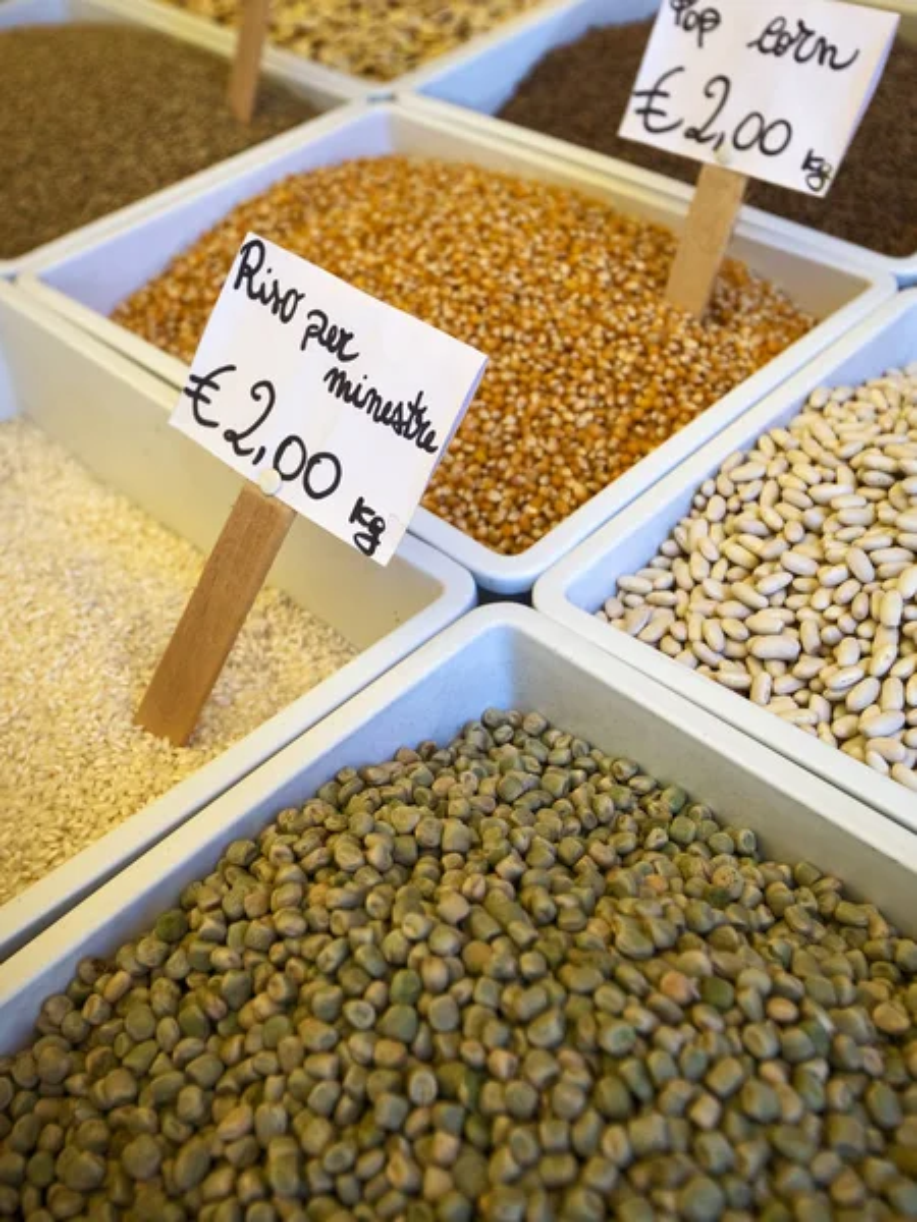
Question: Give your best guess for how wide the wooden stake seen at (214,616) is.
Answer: 0.019 meters

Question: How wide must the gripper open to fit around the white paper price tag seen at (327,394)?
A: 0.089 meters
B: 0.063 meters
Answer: A

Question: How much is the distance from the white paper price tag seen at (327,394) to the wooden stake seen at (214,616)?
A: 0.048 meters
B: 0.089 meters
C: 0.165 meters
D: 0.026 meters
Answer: B

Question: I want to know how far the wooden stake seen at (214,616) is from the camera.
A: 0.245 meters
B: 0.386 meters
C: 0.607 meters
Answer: C

